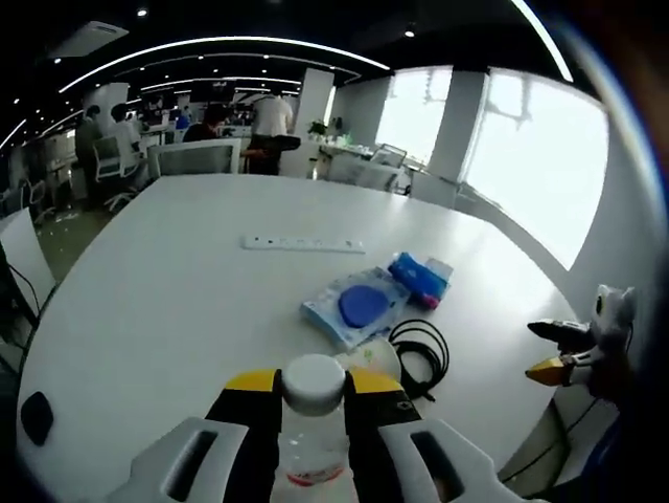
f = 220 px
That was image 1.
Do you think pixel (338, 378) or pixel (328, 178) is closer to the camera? pixel (338, 378)
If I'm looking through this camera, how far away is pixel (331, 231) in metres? 0.570
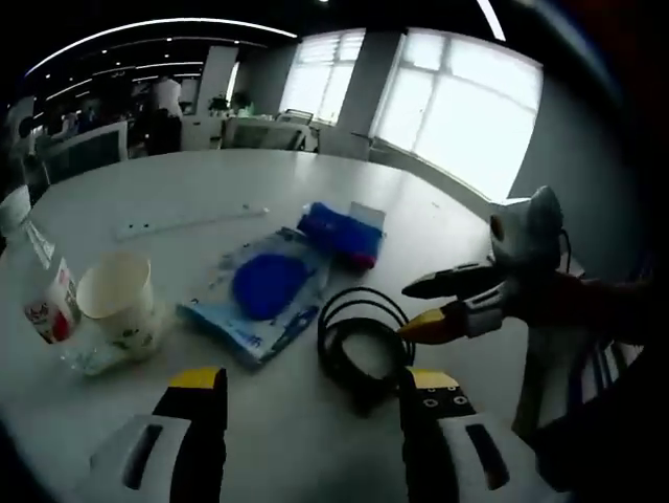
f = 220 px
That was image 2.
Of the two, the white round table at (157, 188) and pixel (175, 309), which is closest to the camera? pixel (175, 309)
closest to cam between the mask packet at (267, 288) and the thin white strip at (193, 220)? mask packet
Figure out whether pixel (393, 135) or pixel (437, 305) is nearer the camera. pixel (437, 305)
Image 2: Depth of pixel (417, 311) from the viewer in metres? 0.307
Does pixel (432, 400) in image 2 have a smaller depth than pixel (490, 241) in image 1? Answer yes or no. yes
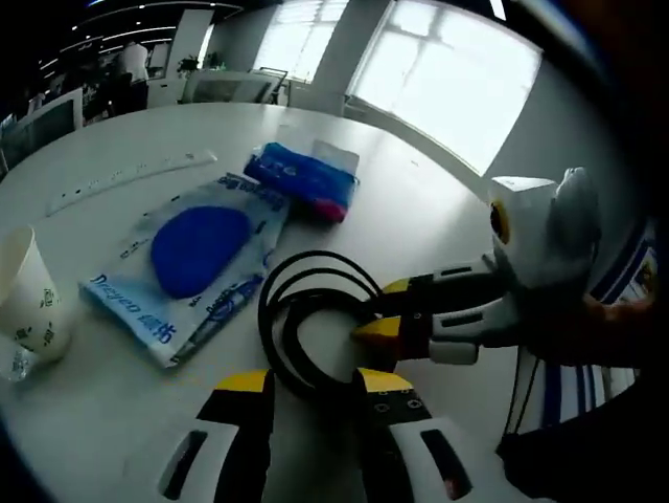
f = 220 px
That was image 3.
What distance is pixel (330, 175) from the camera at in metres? 0.257
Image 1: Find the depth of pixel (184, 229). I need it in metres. 0.476
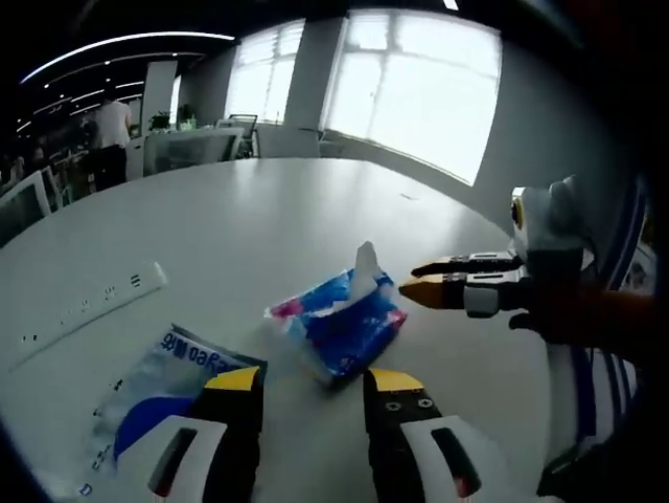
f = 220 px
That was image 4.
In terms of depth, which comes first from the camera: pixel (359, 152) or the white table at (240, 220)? white table at (240, 220)
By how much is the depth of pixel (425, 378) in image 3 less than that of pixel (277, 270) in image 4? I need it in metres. 0.116
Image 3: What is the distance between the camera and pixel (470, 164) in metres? 1.552
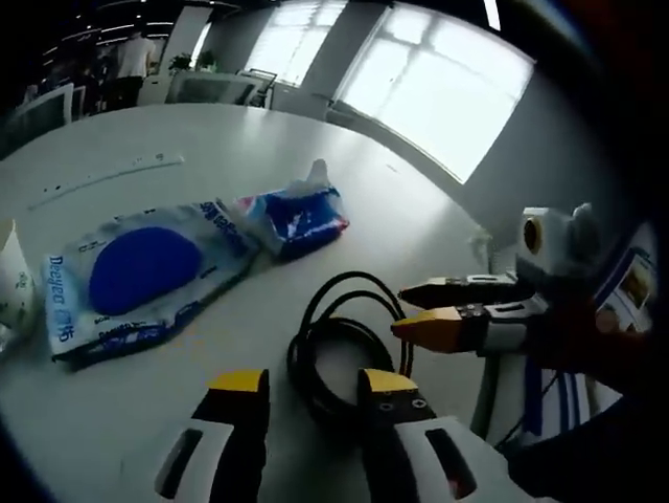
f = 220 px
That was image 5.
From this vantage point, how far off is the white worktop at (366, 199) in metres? 0.445
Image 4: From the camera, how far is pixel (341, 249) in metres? 0.365
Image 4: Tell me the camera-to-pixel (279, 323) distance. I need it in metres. 0.226
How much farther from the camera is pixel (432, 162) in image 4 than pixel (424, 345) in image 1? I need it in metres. 1.389
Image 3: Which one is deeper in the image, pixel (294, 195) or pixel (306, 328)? pixel (294, 195)
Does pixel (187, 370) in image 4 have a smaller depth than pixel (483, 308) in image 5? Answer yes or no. no
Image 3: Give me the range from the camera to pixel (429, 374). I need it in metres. 0.181
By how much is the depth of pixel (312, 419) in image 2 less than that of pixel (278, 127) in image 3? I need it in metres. 0.341
